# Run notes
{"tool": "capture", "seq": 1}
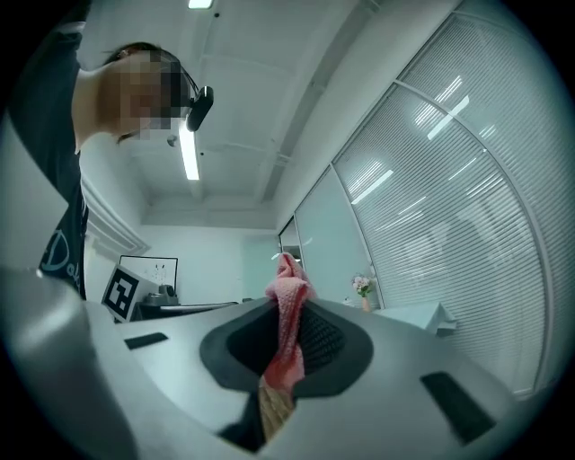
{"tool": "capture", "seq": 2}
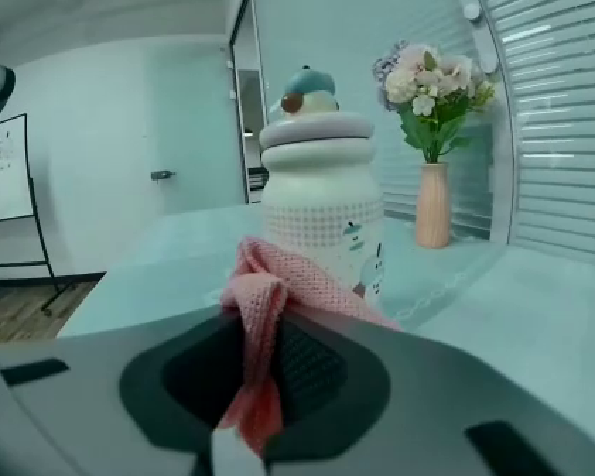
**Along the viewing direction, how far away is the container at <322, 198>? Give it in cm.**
12

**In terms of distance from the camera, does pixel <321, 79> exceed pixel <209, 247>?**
no

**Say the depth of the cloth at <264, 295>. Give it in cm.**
10

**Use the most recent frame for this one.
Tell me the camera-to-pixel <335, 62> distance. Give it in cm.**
53

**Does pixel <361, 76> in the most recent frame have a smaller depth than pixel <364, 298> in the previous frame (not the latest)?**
yes

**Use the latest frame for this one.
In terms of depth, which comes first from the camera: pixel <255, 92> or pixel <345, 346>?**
pixel <345, 346>

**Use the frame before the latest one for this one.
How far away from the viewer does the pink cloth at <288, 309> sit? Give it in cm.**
9

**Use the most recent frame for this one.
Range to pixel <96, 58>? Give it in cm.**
104

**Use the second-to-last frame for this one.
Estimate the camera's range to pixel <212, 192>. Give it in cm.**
300

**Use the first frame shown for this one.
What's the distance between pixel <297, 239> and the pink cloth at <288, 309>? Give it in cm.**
214

